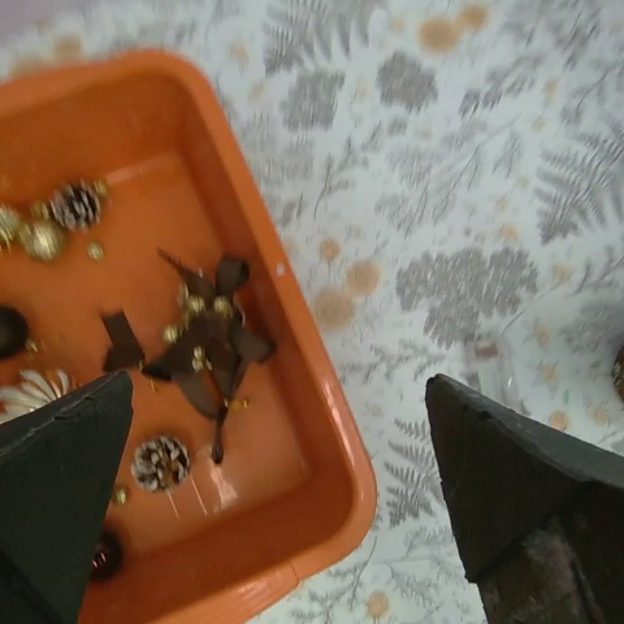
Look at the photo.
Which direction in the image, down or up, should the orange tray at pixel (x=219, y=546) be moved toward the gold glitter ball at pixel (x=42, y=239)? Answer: Up
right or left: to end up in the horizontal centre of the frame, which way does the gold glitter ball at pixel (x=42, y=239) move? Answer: Right
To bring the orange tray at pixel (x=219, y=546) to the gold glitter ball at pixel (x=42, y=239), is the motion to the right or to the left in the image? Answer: Left
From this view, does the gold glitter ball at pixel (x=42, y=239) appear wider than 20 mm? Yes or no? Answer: Yes
